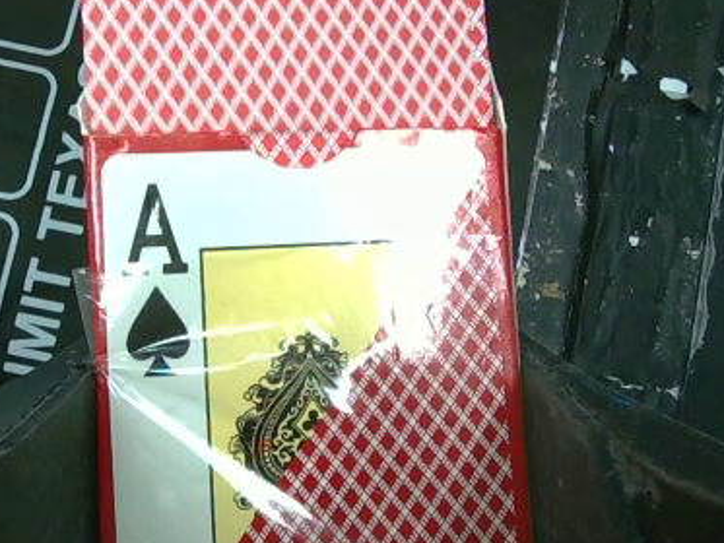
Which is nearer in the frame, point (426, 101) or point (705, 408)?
point (426, 101)

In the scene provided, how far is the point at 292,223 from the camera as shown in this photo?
0.378 ft

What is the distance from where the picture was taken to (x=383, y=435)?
0.115 metres

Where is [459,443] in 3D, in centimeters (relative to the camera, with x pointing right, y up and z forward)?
(1.5, -2.6, 11.7)

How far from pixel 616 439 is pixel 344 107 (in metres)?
0.063

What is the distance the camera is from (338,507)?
113 mm

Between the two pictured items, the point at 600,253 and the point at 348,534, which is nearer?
the point at 348,534

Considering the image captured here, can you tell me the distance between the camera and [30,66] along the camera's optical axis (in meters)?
0.386

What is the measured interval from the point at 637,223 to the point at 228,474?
0.358 meters

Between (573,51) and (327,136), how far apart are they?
0.348 meters

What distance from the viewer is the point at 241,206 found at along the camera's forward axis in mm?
114

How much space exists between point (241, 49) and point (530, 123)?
31.9 cm

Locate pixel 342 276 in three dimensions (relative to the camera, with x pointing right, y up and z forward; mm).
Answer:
(-3, -1, 116)

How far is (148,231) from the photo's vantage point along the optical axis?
11.2 cm

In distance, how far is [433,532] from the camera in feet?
0.378

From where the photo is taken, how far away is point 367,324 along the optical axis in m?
0.116

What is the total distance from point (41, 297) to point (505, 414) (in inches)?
12.44

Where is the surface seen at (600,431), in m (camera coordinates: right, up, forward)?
(0.028, -0.019, 0.090)

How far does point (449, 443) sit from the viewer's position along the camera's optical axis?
0.383ft

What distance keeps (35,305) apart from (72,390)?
30.2 cm
